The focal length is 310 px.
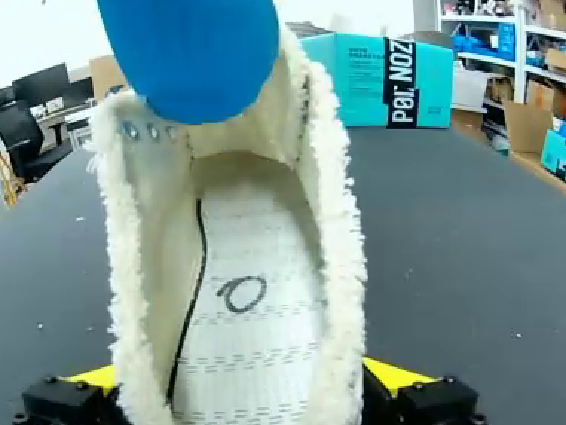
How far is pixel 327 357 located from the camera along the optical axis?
67mm

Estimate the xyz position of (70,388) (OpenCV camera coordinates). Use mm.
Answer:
(-52, 43, 55)

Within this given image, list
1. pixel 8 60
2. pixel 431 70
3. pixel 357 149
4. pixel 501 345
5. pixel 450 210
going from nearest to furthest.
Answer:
pixel 501 345
pixel 450 210
pixel 357 149
pixel 431 70
pixel 8 60

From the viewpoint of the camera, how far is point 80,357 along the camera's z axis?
4.46 inches

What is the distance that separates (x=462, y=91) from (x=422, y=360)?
2061 mm

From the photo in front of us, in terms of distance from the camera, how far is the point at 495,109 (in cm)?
235.8

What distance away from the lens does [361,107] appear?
1.436 ft

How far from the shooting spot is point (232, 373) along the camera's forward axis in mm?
79

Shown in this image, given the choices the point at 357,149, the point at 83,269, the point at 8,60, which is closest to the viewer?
the point at 83,269

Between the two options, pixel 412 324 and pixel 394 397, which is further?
pixel 412 324

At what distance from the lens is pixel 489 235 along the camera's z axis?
0.199 metres

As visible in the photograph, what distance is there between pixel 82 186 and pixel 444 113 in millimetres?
554

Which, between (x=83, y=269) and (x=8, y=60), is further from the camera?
(x=8, y=60)

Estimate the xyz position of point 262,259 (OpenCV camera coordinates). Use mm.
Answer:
(-8, 18, 118)

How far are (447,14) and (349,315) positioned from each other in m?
4.043

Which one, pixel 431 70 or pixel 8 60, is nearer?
pixel 431 70

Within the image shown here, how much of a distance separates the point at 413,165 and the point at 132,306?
31.9cm

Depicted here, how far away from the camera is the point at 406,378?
0.078 metres

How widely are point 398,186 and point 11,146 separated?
2445 millimetres

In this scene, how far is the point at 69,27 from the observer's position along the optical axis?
7.159ft

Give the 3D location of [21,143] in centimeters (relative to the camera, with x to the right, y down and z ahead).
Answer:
(-183.0, -56.2, 160.8)

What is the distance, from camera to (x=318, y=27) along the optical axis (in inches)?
114.63

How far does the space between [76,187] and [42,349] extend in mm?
251
